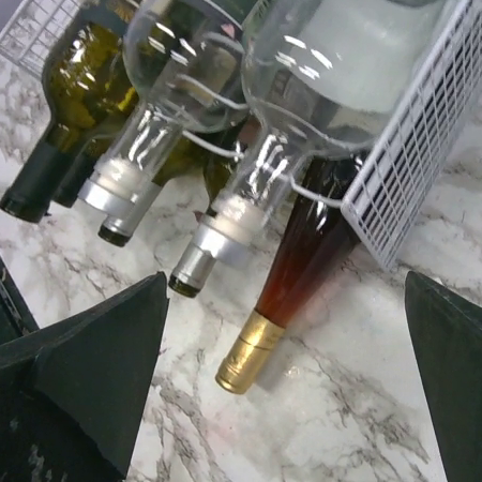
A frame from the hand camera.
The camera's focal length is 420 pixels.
Splitting the picture with one vertical line so the gold cap at <258, 337> and the wine bottle at <87, 86> land on different sides, which side gets the wine bottle at <87, 86>: left or right? left
From the camera's view, would pushing the gold cap at <258, 337> on its right side make it slide toward the wine bottle at <87, 86>? yes
